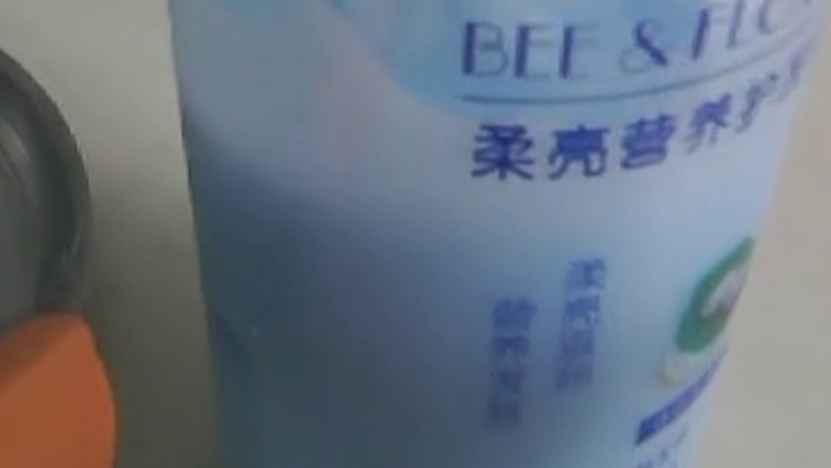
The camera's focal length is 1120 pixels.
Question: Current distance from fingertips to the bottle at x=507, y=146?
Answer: 27 millimeters.

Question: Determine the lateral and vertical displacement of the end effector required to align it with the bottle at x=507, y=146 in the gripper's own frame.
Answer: 3 millimeters left, then 25 millimeters up.

